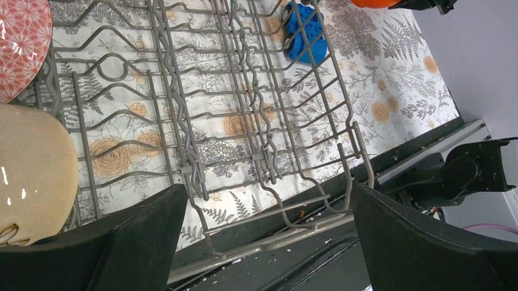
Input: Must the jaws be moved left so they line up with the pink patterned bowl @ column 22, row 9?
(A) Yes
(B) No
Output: (A)
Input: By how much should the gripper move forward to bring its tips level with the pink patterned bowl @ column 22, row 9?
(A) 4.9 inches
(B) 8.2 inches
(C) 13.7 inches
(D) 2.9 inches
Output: (A)
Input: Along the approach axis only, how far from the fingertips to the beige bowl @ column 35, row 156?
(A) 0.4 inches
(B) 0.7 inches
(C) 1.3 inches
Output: (C)
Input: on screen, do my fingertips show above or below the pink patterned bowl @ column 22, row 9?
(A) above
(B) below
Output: (B)
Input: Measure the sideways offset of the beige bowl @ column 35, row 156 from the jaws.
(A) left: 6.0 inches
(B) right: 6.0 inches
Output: (A)
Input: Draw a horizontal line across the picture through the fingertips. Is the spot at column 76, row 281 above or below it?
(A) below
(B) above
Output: (A)
